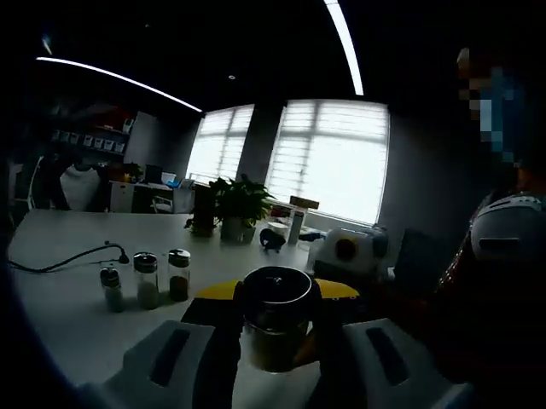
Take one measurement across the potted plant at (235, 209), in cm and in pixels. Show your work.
Physical size: about 31.9 cm
Endpoints: (215, 213), (270, 204)
Size in the image = sqrt((270 - 215)^2 + (213 - 204)^2) = 56 px
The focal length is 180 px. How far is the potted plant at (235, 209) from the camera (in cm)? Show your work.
Distance = focal length * physical size / size in the image = 180 * 31.9 / 56 = 102.5 cm
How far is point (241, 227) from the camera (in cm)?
95.8
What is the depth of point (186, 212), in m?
1.730
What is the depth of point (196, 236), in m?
0.858
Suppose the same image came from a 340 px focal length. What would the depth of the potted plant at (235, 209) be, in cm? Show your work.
Distance = focal length * physical size / size in the image = 340 * 31.9 / 56 = 193.7 cm
